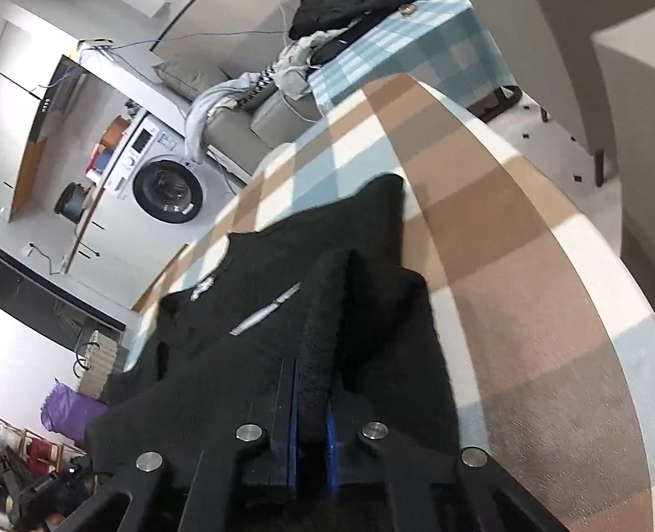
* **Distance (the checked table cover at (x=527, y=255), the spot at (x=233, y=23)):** 8 ft
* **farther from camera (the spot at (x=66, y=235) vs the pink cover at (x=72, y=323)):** pink cover not found
